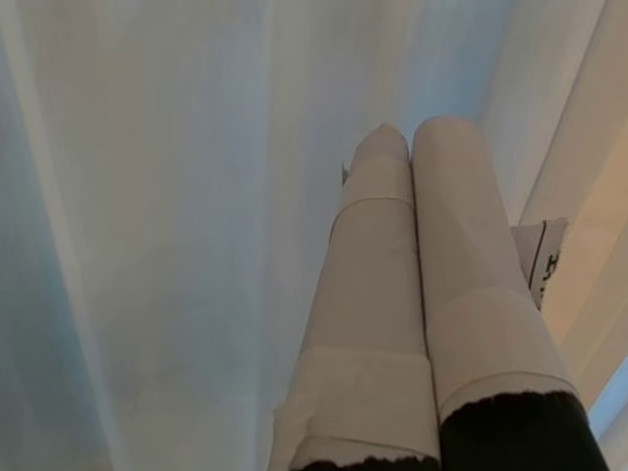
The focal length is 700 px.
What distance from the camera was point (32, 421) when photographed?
100.3 cm

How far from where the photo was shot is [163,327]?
2.543 feet

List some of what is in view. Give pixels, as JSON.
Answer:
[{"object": "small white label", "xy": [546, 258]}, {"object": "sheers", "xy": [35, 127]}]

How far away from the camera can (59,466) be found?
3.580ft

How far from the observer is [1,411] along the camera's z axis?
967 millimetres

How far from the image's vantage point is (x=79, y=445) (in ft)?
3.521

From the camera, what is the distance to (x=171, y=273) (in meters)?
0.718

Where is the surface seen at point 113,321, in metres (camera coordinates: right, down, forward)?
(-0.206, 0.088, 0.745)

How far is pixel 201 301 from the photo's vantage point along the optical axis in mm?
755

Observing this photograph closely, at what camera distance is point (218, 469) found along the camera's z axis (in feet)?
3.246

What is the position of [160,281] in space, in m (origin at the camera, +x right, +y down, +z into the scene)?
(-0.154, 0.045, 0.725)
